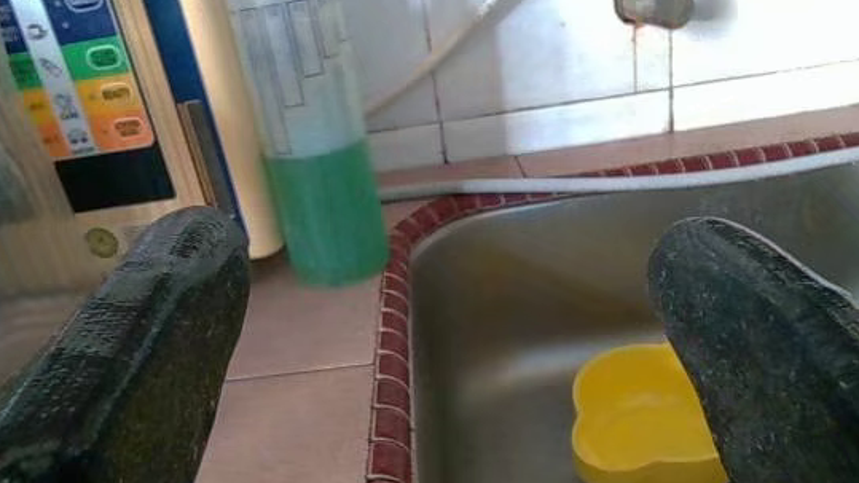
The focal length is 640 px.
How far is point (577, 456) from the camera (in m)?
0.37
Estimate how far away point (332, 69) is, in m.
0.33
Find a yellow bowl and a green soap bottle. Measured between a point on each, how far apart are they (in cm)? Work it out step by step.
Yellow bowl: at (641, 437), depth ≈ 39.3 cm
Green soap bottle: at (287, 19), depth ≈ 31.5 cm
Offset in the image plane ≈ 31.1 cm
Depth offset = 39.3 - 31.5 = 7.8 cm
Distance = √(offset in the image plane² + depth offset²) = √(31.1² + 7.8²) = 32.1 cm
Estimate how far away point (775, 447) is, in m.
0.07
